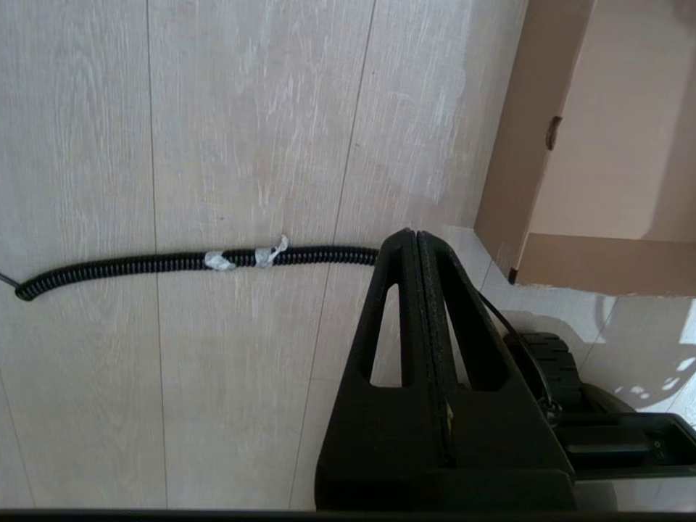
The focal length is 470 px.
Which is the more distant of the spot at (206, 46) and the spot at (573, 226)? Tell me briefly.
The spot at (573, 226) is the more distant one.
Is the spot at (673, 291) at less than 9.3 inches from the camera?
no
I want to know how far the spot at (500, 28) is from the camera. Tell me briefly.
I'd estimate 18.3 inches.
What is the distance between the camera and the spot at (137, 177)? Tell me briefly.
Close to 20.6 inches.
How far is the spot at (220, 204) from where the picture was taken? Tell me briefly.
Approximately 21.3 inches.
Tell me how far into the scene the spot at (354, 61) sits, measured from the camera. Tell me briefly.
It's roughly 18.7 inches from the lens.
